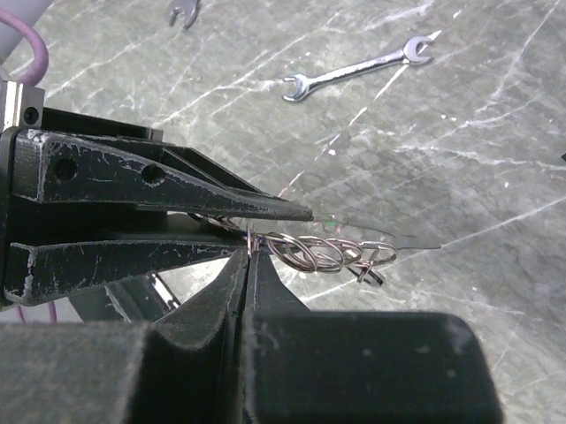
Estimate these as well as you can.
What's the camera depth reading for point 198,136 in cm? Number only. Answer: 48.7
Need the closer of point 168,207 and point 460,275 to the camera. Answer: point 168,207
between point 389,331 and point 340,105 which is further from camera Answer: point 340,105
